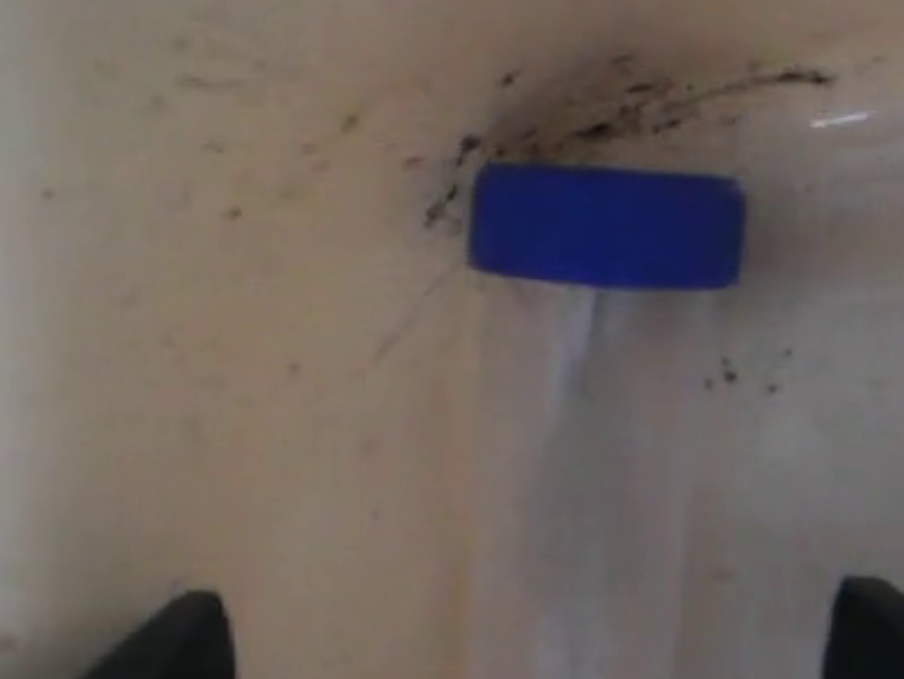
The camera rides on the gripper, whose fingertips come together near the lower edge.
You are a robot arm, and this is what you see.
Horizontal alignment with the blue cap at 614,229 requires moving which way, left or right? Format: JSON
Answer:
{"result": "right"}
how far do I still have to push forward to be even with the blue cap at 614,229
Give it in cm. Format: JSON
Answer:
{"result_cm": 2.3}
